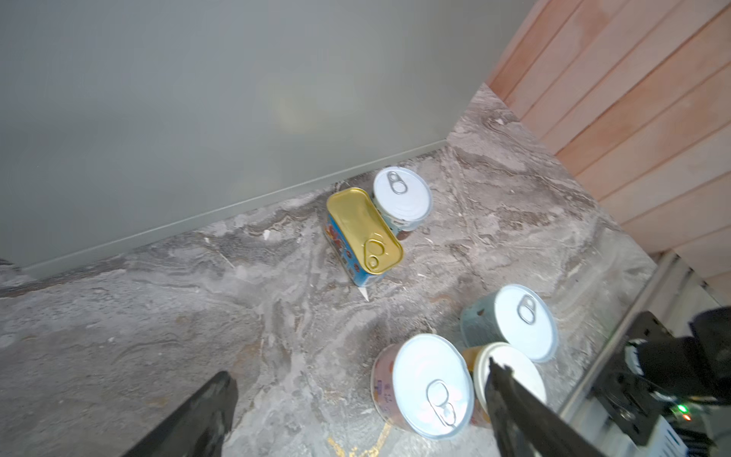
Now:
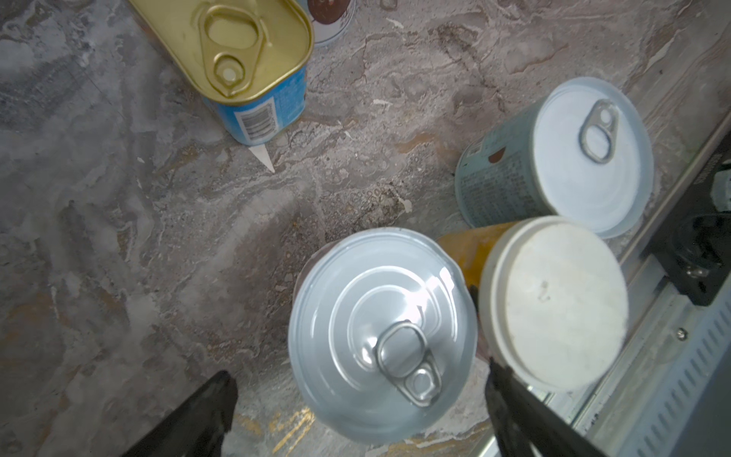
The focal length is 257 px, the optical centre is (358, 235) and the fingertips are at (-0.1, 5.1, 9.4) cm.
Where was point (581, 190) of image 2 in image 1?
[522, 336]
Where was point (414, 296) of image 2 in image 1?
[443, 368]
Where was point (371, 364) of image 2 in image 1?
[425, 396]
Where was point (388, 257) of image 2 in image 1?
[433, 347]
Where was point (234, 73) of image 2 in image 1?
[374, 263]
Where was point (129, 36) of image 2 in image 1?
[317, 233]
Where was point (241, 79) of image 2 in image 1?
[376, 265]
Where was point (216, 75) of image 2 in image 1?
[368, 262]
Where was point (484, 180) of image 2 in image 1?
[475, 324]
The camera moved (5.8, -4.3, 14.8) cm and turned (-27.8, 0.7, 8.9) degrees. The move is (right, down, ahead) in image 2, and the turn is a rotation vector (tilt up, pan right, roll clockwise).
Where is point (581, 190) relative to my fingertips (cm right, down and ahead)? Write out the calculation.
In image 1: (522, 336)
Lens distortion: small
With the camera's turn undone = (522, 336) rotated by (27.8, -0.7, -8.9) degrees = (514, 182)
Shift in x = 514 − 581 = -67 px
Pixels from centre = 514 − 358 = 156 px
Depth = (focal length × move right − pixels from centre × move ahead) ÷ shift = (257 × 5.8 − 156 × 14.8) ÷ (-67) = (1490.6 − 2308.8) ÷ (-67) = -818.2 ÷ (-67) = 12.2 cm
Right of the camera = (x − centre x) × depth ÷ focal length = (581 − 358) × 12.2 ÷ 257 = 10.6 cm
Down from the camera = (y − centre y) × depth ÷ focal length = (190 − 235) × 12.2 ÷ 257 = -2.1 cm
From the fingertips = (right, down, depth) − fingertips = (10.6, -2.1, 12.2) − (-0.1, 5.1, 9.4) = (10.7, -7.2, 2.8) cm
Is that point where the fingertips would close? no
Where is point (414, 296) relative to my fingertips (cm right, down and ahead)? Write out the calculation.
In image 1: (443, 368)
Lens distortion: small, but non-square pixels can throw off triangulation
Depth by eye ≈ 9.9 cm
Right of the camera ≈ 2.2 cm
Down from the camera ≈ 2.2 cm
From the fingertips = (right, down, depth) − fingertips = (2.2, 2.2, 9.9) − (-0.1, 5.1, 9.4) = (2.3, -2.9, 0.5) cm
Is that point where the fingertips would close? no
